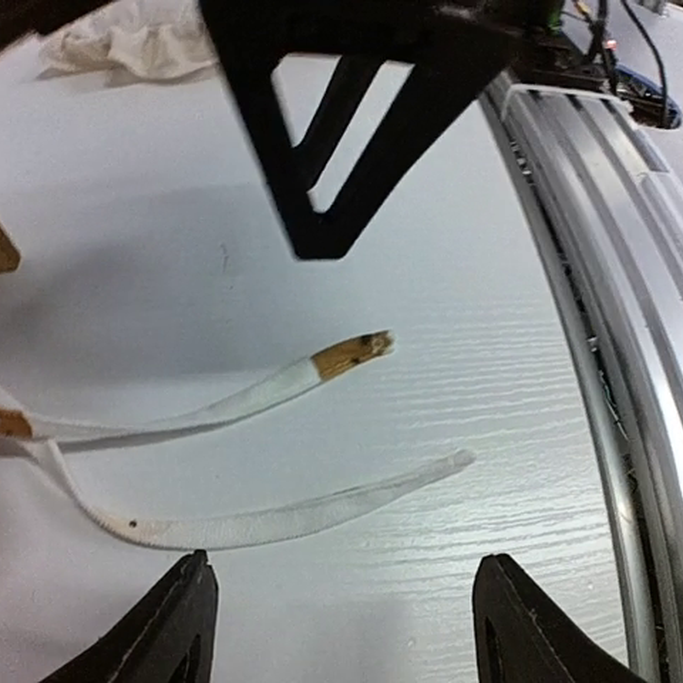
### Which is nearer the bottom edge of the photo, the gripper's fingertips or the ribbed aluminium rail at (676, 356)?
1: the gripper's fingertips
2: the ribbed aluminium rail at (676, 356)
1

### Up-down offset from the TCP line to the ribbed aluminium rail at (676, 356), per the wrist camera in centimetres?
up 0.1 cm

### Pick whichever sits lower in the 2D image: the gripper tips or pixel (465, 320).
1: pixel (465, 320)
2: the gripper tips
2

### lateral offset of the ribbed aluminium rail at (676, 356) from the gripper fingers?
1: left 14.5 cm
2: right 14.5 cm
2

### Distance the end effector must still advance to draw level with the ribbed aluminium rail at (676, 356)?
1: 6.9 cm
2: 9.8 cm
2

